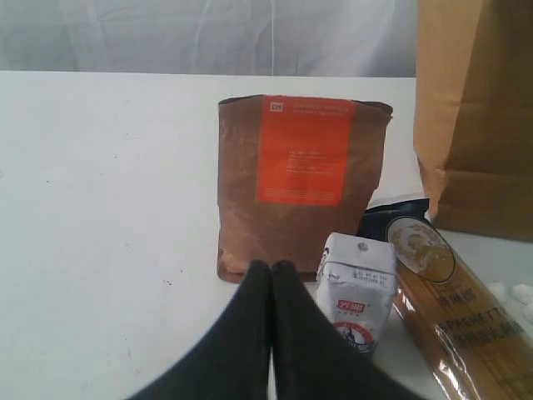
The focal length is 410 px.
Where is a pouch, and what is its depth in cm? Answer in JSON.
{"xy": [301, 180], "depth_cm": 30.7}
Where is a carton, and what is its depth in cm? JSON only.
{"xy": [361, 287], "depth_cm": 24.9}
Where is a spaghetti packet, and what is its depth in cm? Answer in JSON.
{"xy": [455, 308], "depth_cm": 32.6}
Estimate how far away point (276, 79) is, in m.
0.723
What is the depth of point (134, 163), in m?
0.505
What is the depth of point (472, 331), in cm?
31.1
